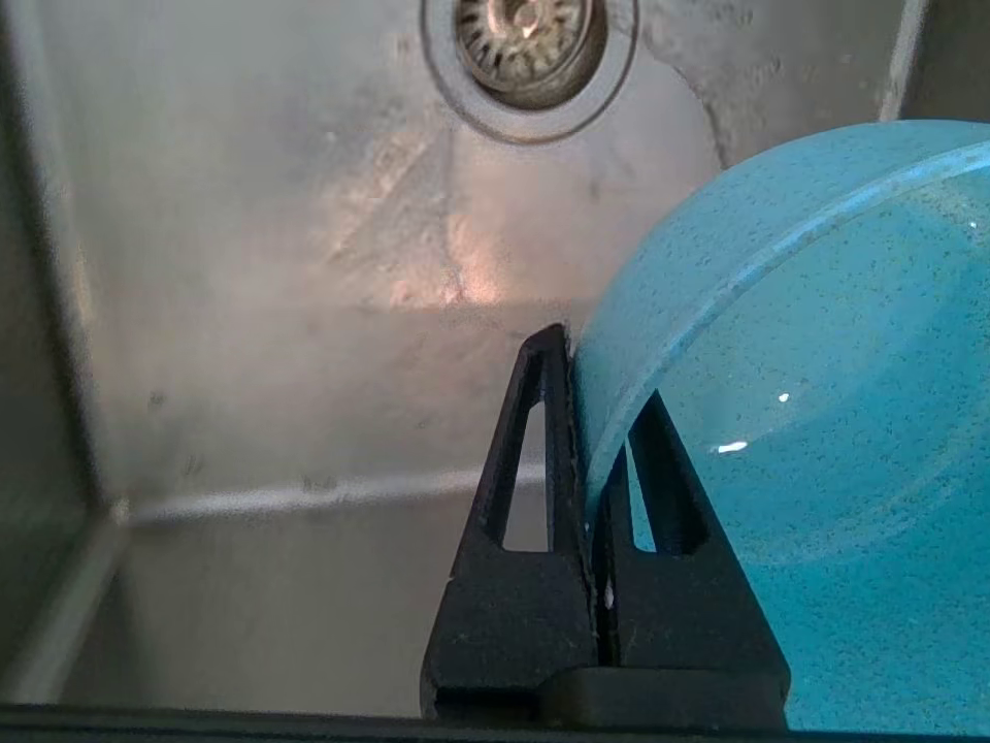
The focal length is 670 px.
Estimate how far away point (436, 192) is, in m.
0.37
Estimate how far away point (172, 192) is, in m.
0.33
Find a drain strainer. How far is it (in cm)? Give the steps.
Position in the image: (530, 42)
Opposite edges: (460, 54), (599, 54)
Apparent size = 599 - 460 = 139 px
Physical size ~ 7.7 cm
Depth = focal length * physical size / apparent size = 670 * 7.7 / 139 = 37.1 cm
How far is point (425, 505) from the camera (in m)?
0.41
